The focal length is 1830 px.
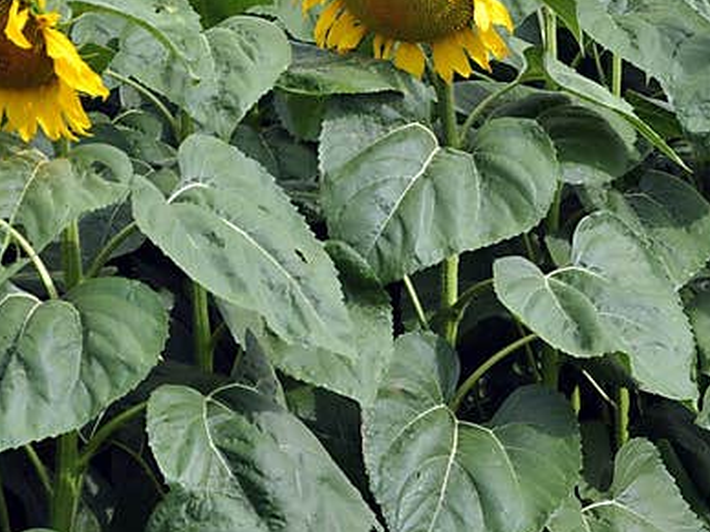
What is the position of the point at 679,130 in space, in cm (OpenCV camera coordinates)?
(54, -23, 304)

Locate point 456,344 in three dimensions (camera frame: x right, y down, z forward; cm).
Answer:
(17, 13, 299)

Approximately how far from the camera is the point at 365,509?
8.18ft

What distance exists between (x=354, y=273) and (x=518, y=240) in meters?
0.52

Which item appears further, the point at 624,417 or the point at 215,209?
the point at 624,417

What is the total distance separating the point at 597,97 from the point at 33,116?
0.82 meters

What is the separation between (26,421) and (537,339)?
103 cm

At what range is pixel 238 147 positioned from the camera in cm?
282

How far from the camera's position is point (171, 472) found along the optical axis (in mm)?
2337

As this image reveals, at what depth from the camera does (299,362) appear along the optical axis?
2.45m

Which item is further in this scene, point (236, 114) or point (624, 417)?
point (624, 417)

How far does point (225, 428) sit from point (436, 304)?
2.07 ft

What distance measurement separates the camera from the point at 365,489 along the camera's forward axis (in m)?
2.75

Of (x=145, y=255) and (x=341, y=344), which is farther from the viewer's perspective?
(x=145, y=255)

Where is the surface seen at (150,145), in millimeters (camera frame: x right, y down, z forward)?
(-293, -174, 2655)

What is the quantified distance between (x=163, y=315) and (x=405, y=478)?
18.7 inches

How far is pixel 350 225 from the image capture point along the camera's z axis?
101 inches

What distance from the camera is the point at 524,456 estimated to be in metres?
2.64

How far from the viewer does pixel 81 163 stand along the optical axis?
2353 mm

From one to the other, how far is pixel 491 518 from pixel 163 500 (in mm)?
454

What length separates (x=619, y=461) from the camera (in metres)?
2.85
